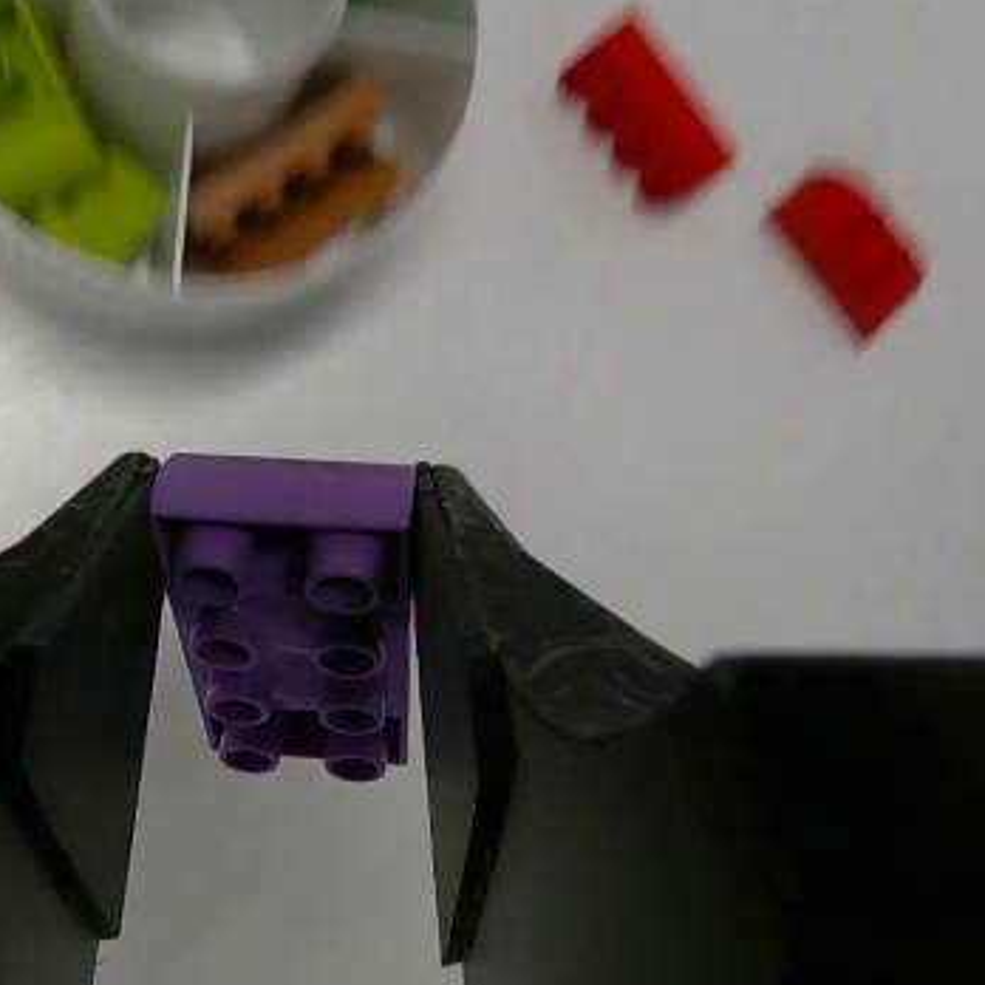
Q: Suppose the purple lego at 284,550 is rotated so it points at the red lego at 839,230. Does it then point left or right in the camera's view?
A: right
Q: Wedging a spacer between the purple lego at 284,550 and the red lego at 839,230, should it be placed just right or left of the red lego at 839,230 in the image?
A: left
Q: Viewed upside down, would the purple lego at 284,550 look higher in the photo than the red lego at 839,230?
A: yes
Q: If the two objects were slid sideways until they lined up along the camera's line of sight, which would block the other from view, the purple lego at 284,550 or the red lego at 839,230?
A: the purple lego
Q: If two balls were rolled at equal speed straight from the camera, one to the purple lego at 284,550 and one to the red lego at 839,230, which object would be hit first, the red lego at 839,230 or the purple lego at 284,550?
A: the purple lego
